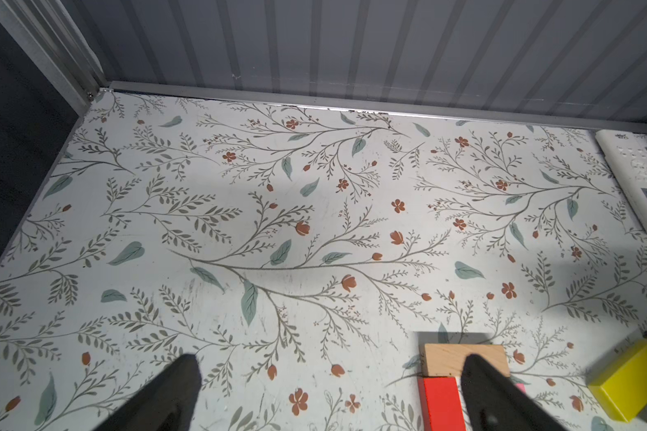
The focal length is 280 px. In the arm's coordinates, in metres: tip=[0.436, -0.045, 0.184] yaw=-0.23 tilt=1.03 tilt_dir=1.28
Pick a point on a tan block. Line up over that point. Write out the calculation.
Tan block: at (442, 359)
Spot straight below the gripper: (308, 382)
Offset right in the picture ≈ 0.117 m
Offset up in the picture ≈ 0.016 m
Picture right, in the arm's axes = (cos(yaw), sin(yaw)) = (cos(-0.23), sin(-0.23)) = (0.974, -0.228)
Picture up, in the arm's axes = (-sin(yaw), cos(yaw)) = (0.228, 0.974)
Move = offset right · picture right + offset up · picture up = 0.117 · (0.974, -0.228) + 0.016 · (0.228, 0.974) = (0.118, -0.011) m
Goal = tip + move = (0.436, -0.045) + (0.118, -0.011) = (0.554, -0.056) m
Length of the move = √(0.118² + (-0.011)²) = 0.119 m
Lined up before the move (within 0.02 m)? 0.119 ≥ 0.02, so no
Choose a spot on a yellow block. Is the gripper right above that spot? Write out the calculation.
Yellow block: at (645, 367)
Spot straight below the gripper: (308, 382)
Offset right in the picture ≈ 0.311 m
Offset up in the picture ≈ 0.010 m
Picture right, in the arm's axes = (cos(yaw), sin(yaw)) = (cos(-0.23), sin(-0.23)) = (0.974, -0.228)
Picture up, in the arm's axes = (-sin(yaw), cos(yaw)) = (0.228, 0.974)
Move = offset right · picture right + offset up · picture up = 0.311 · (0.974, -0.228) + 0.010 · (0.228, 0.974) = (0.305, -0.061) m
Goal = tip + move = (0.436, -0.045) + (0.305, -0.061) = (0.741, -0.106) m
Length of the move = √(0.305² + (-0.061)²) = 0.311 m
Lined up (within 0.02 m)? 0.311 ≥ 0.02, so no
